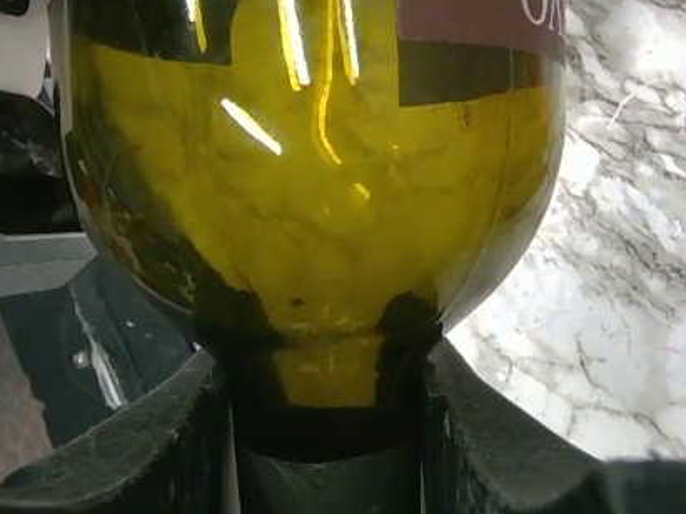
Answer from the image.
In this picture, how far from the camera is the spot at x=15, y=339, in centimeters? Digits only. 55
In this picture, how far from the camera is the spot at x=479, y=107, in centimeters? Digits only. 10
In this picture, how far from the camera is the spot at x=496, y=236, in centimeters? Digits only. 10
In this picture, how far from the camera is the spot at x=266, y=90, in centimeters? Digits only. 9
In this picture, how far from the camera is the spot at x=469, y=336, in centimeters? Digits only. 41
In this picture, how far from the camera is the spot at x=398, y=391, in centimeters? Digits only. 11
